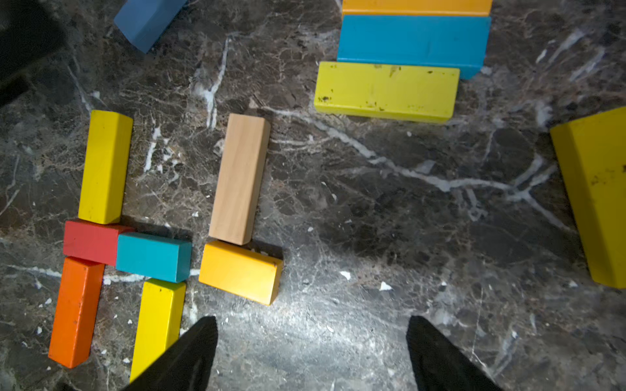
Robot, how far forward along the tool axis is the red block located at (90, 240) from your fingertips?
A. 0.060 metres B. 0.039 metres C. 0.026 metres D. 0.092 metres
D. 0.092 metres
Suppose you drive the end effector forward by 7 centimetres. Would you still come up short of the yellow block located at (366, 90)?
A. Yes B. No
A. Yes
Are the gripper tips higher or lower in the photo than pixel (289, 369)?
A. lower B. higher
B. higher
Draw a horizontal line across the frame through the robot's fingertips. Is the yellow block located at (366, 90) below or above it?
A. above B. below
A. above
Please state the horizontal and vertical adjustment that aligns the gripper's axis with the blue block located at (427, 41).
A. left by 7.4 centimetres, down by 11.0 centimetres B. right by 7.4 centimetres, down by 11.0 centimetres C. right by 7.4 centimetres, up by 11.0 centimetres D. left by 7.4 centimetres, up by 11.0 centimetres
C. right by 7.4 centimetres, up by 11.0 centimetres
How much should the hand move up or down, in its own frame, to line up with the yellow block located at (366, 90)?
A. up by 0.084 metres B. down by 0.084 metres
A. up by 0.084 metres
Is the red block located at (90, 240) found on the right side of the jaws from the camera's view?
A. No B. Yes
A. No
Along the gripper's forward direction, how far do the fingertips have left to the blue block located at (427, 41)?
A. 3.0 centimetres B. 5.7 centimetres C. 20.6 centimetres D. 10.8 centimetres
D. 10.8 centimetres
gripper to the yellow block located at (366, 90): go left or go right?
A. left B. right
B. right
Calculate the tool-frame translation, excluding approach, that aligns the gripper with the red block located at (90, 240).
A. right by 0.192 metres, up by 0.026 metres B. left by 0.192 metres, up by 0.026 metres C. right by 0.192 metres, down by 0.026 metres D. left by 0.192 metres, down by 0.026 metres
D. left by 0.192 metres, down by 0.026 metres
